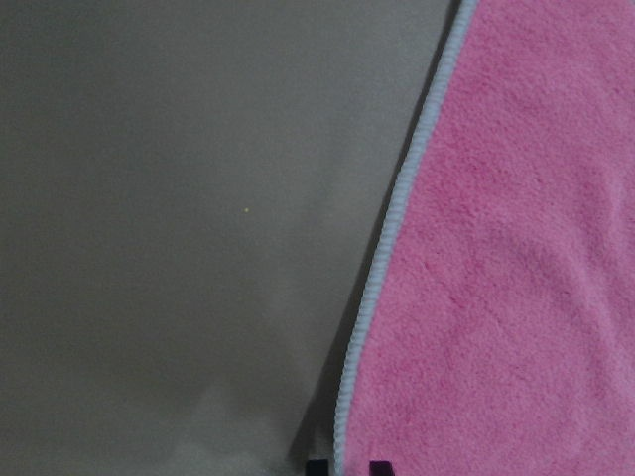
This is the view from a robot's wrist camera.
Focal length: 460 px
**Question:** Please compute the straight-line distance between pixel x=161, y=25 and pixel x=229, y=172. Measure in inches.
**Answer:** 2 in

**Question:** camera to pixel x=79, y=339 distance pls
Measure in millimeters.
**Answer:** 140 mm

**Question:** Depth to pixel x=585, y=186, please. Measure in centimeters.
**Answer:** 20 cm

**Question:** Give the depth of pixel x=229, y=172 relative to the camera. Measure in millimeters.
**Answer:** 153 mm

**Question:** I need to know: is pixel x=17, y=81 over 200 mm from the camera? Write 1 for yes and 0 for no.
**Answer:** 0

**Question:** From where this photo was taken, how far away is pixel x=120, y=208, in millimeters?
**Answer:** 142 mm

